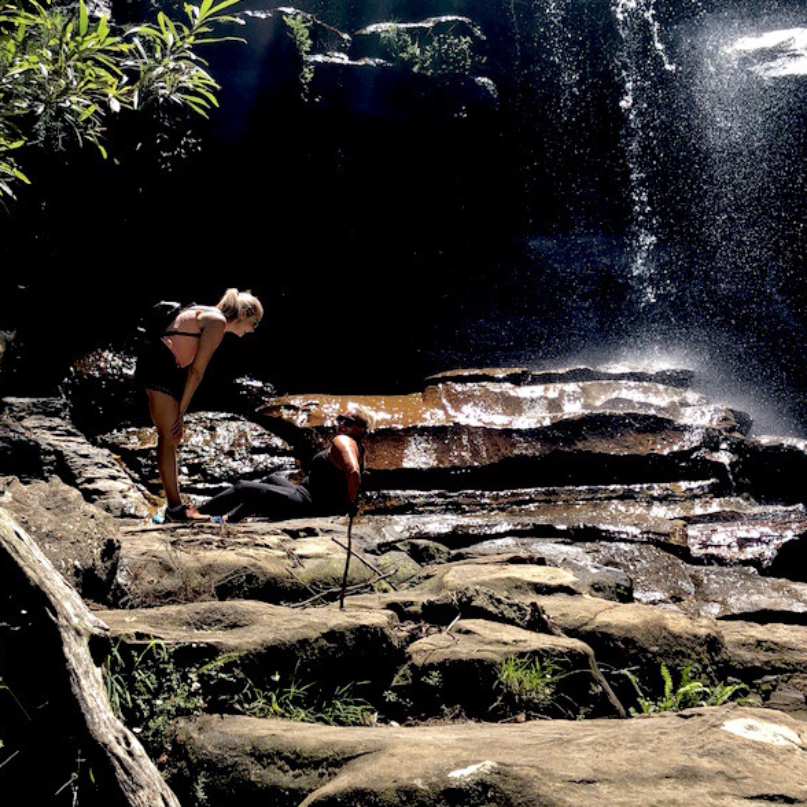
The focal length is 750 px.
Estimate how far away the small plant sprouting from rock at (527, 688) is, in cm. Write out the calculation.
Opposite edges: (498, 672), (567, 672)
True span: about 27.8 cm
Span in the image = 567 - 498 = 69 px
Distance = focal length * true span / span in the image = 750 * 27.8 / 69 = 302.2 cm
